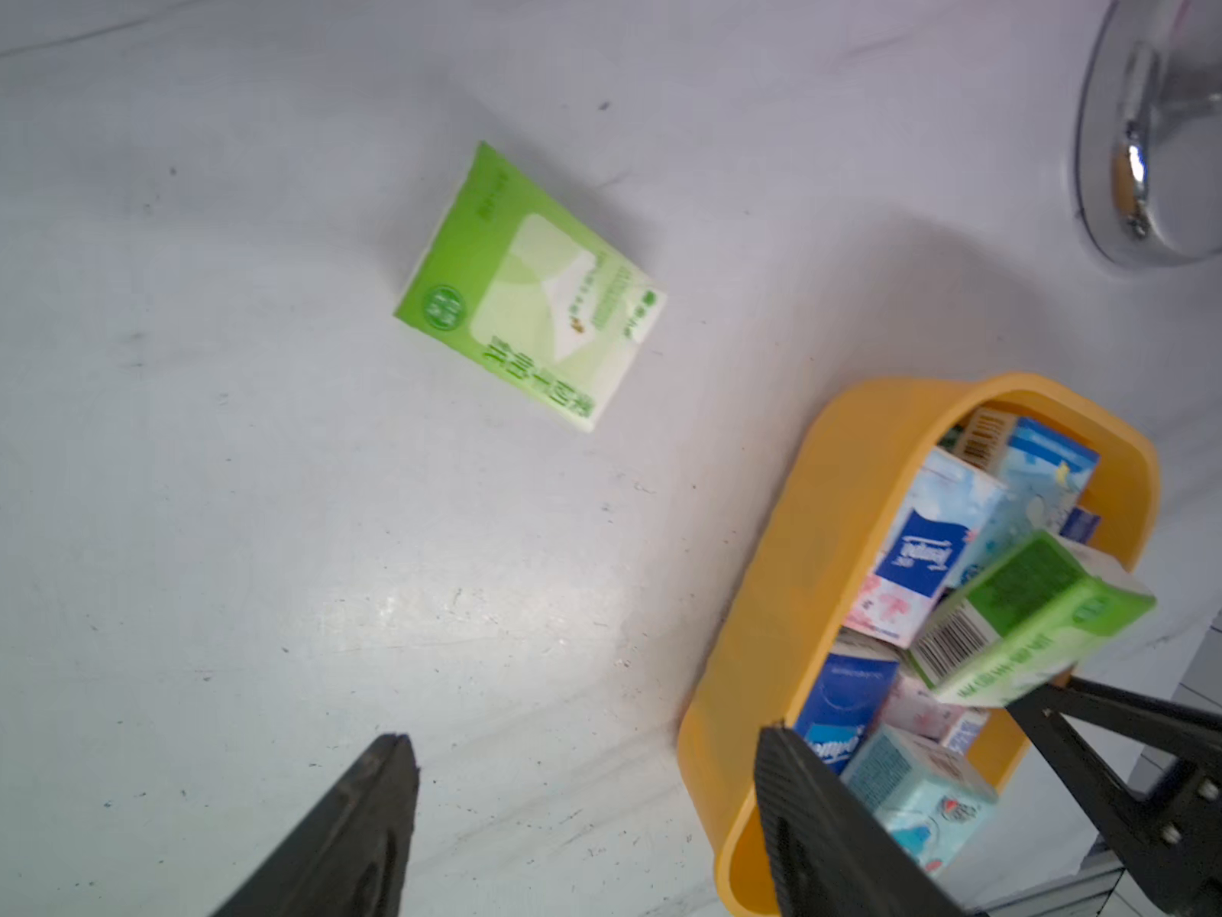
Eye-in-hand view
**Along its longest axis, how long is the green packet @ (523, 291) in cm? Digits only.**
6.8

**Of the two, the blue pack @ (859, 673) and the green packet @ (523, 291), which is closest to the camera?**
green packet

